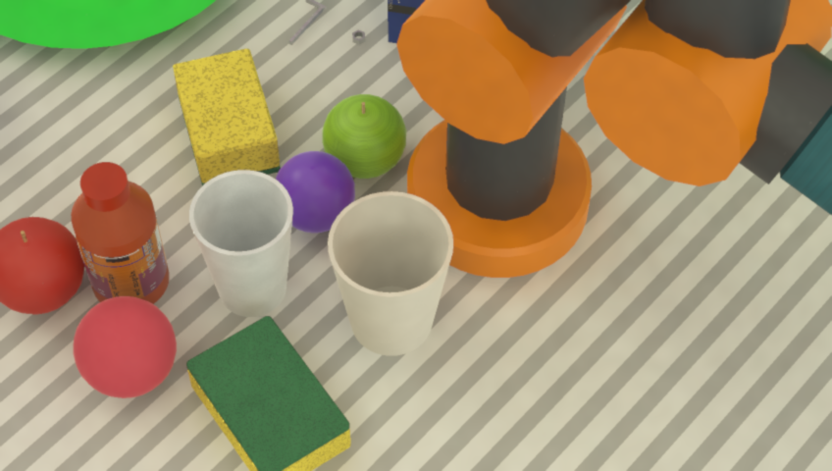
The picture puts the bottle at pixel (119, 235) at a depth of 1017 millimetres.
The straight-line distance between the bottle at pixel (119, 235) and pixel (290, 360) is 137 millimetres.
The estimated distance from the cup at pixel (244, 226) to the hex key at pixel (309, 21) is 223 millimetres.
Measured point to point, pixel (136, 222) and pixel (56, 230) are 72 millimetres apart.
